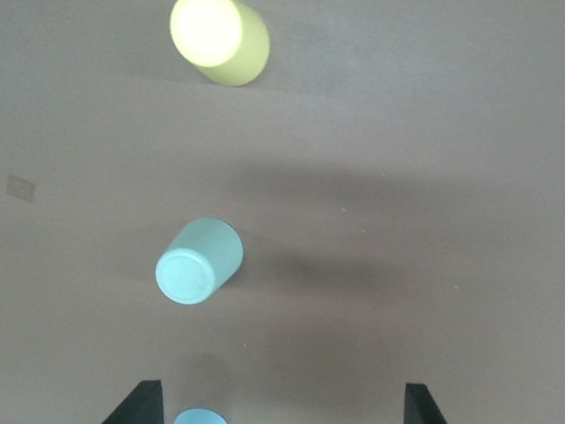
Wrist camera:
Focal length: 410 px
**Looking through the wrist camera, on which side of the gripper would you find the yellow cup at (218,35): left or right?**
left

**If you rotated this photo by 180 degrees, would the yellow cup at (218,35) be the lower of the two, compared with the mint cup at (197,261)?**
yes

